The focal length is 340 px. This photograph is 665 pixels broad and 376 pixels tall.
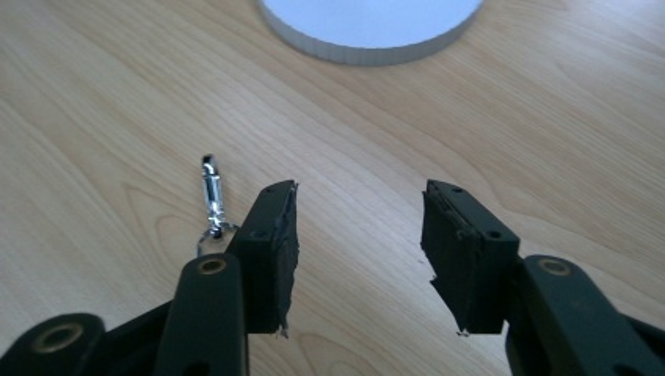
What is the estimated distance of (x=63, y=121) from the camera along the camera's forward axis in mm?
213

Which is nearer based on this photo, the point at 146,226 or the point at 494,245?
the point at 494,245

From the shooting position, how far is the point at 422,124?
0.207m

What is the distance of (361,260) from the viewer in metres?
0.177

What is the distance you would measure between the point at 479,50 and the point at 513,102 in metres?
0.044

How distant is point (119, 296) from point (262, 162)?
0.333 feet

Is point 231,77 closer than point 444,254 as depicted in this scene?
No

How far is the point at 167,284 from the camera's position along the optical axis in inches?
6.89

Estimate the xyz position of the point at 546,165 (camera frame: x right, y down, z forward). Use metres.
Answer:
(0.124, -0.013, 0.196)

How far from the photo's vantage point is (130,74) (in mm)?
225

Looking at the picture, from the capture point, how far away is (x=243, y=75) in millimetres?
222

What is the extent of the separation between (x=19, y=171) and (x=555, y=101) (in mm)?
329

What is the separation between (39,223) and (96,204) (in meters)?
0.031

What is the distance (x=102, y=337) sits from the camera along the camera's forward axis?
53 millimetres

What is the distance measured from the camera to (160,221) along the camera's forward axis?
7.38 inches

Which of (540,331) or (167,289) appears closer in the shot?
(540,331)

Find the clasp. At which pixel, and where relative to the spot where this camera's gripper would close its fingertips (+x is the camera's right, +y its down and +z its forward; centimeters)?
(210, 195), offset (-7.2, -0.3, 6.6)

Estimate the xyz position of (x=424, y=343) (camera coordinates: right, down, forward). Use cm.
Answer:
(4.4, 7.5, 16.3)
